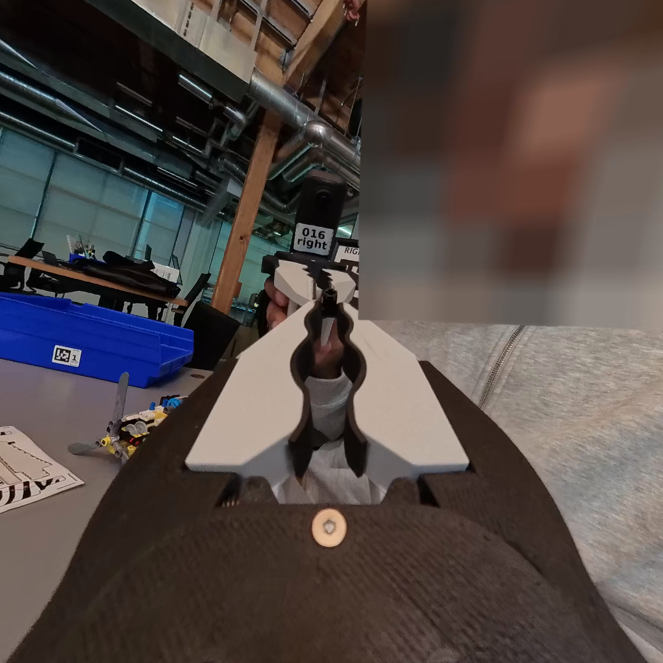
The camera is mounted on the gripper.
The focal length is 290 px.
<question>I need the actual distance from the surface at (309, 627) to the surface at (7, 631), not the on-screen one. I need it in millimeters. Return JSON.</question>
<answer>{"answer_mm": 226}</answer>
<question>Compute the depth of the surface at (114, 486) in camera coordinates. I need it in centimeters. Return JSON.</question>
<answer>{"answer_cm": 6.1}</answer>
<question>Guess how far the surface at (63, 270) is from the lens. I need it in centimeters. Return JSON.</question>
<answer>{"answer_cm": 139.9}</answer>
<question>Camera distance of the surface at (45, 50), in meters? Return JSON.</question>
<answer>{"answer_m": 3.253}</answer>
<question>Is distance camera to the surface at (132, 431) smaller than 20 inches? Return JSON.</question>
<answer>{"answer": true}</answer>
